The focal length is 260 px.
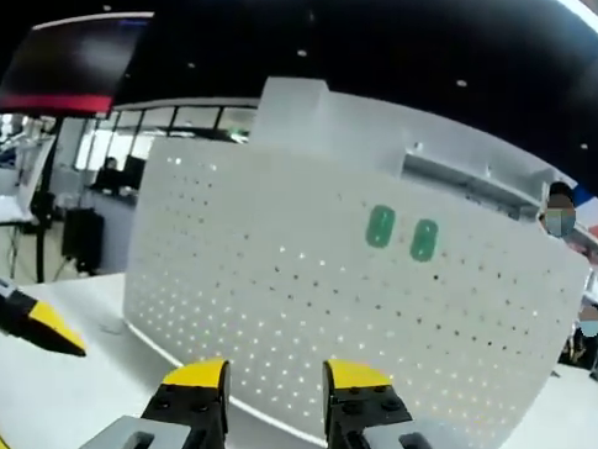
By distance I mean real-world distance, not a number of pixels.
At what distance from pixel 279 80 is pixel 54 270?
326.0 centimetres

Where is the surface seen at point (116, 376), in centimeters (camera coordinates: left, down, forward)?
(27.1, 22.8, 27.2)

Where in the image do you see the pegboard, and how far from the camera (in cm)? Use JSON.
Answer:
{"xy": [284, 292], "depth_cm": 30.8}

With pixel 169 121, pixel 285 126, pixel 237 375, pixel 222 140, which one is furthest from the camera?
pixel 169 121

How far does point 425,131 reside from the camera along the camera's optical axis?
248.2 centimetres

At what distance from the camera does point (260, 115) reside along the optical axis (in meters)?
2.87

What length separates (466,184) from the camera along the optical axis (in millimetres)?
2095

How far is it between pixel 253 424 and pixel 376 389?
1.082ft

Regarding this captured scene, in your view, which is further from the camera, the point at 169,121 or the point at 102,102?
the point at 169,121

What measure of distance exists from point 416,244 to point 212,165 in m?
0.28

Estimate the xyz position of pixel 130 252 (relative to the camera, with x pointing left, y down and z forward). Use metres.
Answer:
(0.309, 0.048, 0.407)

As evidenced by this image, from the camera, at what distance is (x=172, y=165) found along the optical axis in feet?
1.23

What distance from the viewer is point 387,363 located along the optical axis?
263mm

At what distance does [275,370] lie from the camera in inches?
12.08

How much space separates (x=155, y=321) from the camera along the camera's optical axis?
0.38 m

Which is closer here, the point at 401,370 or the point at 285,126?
the point at 401,370

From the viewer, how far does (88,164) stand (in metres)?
3.73

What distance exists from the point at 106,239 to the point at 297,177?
2.48 meters
